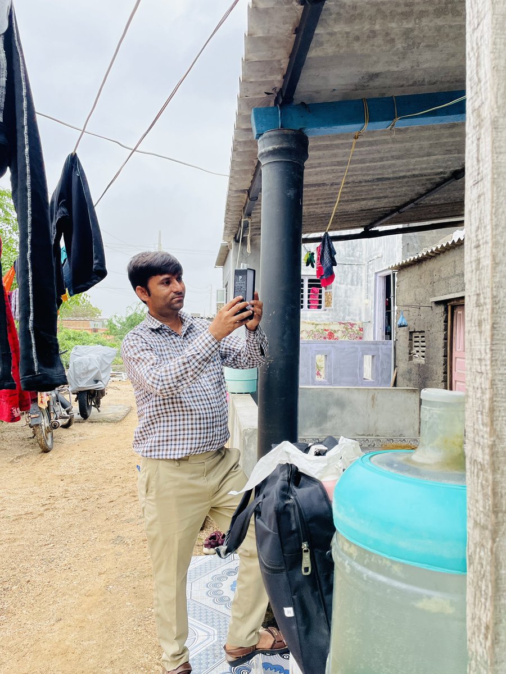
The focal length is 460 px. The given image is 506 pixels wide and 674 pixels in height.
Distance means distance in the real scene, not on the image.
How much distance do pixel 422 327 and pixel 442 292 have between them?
1.08 metres

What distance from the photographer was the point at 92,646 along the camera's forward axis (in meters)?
2.72

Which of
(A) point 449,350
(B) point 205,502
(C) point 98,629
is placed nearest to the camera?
(B) point 205,502

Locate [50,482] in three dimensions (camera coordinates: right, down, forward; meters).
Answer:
(-2.65, 1.90, 6.04)

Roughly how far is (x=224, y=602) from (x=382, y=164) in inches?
159

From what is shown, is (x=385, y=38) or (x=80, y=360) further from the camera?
(x=80, y=360)

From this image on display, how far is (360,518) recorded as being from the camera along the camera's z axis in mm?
1048

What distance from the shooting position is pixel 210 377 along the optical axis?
2.38 metres

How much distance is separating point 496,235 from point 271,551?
1.06m

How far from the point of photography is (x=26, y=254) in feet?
5.72

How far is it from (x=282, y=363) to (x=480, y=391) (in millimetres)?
2164

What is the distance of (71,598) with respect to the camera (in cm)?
330

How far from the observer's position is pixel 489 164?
2.53ft

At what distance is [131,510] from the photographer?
201 inches

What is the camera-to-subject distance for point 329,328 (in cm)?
1658

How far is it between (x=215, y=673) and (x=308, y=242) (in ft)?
18.6

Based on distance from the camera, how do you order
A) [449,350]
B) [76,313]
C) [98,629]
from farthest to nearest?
[76,313], [449,350], [98,629]

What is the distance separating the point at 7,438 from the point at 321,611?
8.46 meters

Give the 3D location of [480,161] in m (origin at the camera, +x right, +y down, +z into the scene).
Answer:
(0.39, -0.30, 0.80)

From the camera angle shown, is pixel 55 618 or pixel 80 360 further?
pixel 80 360

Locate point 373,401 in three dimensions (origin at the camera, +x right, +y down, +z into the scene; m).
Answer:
(2.11, 1.14, 8.13)

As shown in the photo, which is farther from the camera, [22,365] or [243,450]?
[243,450]

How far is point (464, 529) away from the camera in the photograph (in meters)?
0.91
